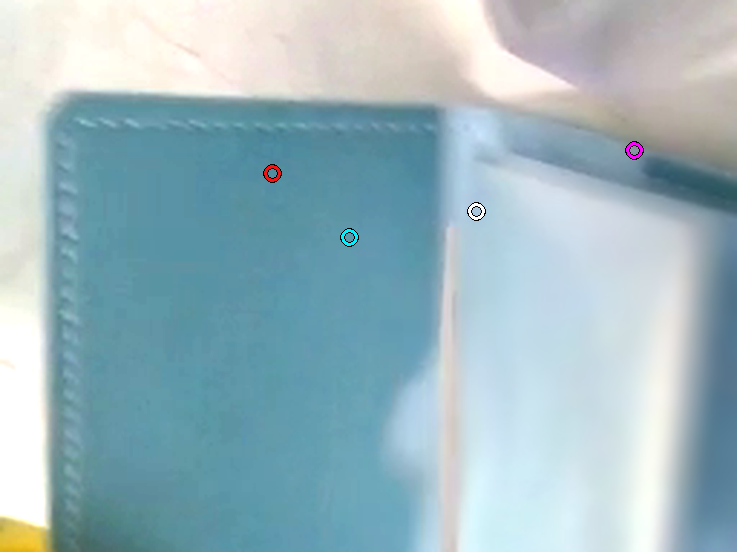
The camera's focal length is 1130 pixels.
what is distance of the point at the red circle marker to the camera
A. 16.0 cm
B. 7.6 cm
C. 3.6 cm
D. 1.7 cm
A.
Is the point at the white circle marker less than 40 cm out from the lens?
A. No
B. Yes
B.
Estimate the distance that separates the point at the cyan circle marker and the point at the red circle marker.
1.4 cm.
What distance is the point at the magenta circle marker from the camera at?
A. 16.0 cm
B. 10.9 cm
A.
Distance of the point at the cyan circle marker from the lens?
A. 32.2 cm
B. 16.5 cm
B.
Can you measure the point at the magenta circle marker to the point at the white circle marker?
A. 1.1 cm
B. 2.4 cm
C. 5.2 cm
B.
